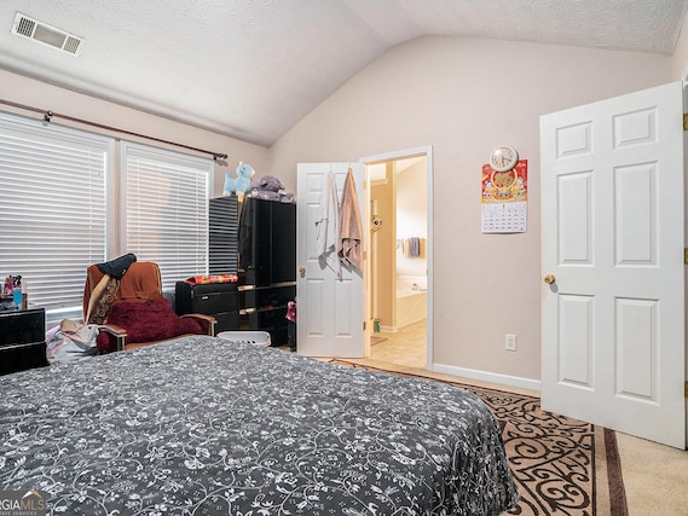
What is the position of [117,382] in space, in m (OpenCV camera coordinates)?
(-0.79, 0.43, 1.38)

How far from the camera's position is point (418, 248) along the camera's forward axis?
6659 millimetres

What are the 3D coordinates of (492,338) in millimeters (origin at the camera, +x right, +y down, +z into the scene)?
(1235, 672, 3181)

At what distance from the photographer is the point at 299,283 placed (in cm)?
407

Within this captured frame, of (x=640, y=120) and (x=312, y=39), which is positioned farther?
(x=312, y=39)

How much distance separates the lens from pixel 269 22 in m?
3.09

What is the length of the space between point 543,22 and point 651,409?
8.28 feet

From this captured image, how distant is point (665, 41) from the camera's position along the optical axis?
233cm

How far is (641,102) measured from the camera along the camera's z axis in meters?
2.17

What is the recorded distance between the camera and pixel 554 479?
174 cm

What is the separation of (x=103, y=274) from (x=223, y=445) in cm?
282

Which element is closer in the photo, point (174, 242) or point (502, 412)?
point (502, 412)

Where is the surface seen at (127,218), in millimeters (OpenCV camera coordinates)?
(-1966, -363, 3595)

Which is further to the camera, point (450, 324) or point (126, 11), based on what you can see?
point (450, 324)

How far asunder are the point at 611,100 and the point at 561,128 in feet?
0.96

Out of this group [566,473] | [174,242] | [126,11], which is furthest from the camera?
[174,242]

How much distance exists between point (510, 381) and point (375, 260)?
279 centimetres

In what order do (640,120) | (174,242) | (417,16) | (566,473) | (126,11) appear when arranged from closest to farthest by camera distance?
1. (566,473)
2. (640,120)
3. (126,11)
4. (417,16)
5. (174,242)

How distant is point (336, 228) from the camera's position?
391 centimetres

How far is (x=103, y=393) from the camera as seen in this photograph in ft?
4.15

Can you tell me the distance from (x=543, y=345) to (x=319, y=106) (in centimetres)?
331

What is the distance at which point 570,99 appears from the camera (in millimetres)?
2823

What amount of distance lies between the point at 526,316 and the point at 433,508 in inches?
101
